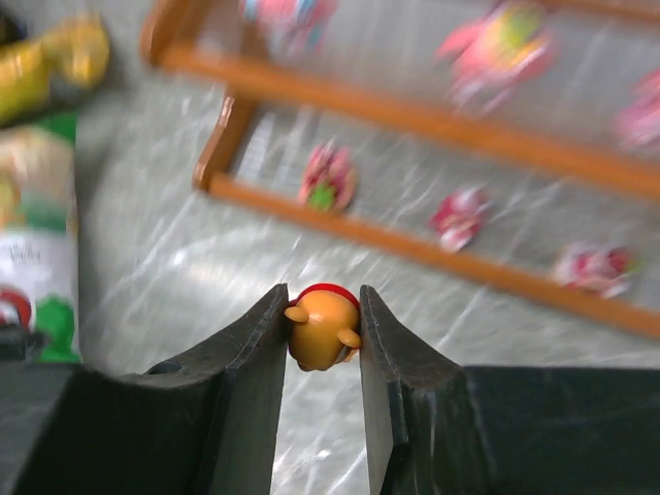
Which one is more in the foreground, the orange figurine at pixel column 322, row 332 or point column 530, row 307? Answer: orange figurine at pixel column 322, row 332
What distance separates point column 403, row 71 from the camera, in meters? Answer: 0.458
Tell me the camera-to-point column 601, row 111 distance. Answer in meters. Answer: 0.427
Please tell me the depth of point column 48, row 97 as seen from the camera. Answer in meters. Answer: 0.444
